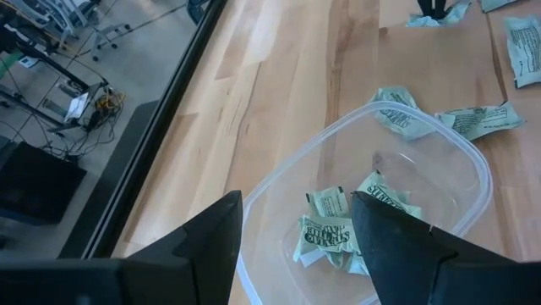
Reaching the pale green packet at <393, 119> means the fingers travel 8.3 cm right, 1.0 cm up and 11.2 cm forward.
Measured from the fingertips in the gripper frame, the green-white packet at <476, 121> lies 12.3 cm right, 1.5 cm up and 7.9 cm forward.
